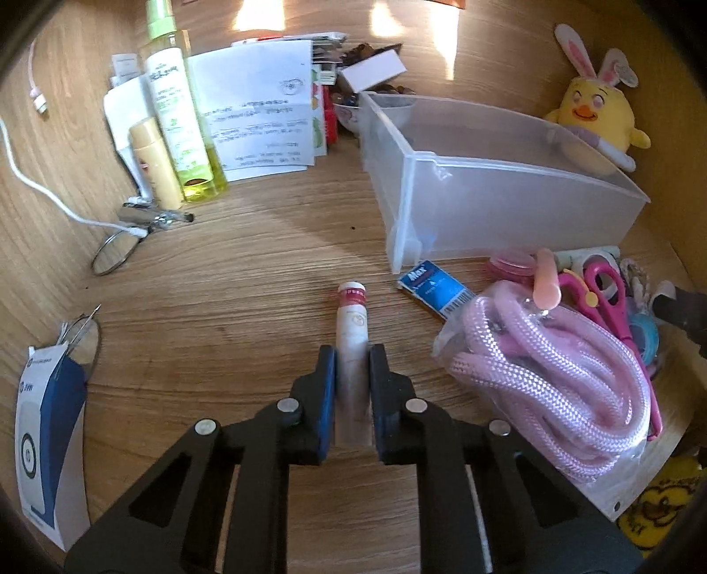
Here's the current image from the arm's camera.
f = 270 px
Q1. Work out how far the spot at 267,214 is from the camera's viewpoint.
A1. 21.1 cm

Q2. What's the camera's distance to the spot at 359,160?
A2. 26.8 cm

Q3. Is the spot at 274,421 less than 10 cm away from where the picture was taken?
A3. Yes

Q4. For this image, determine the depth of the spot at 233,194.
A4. 23.6 cm

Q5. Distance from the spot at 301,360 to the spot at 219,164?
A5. 21.2 cm

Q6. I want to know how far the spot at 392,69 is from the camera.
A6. 23.6 cm

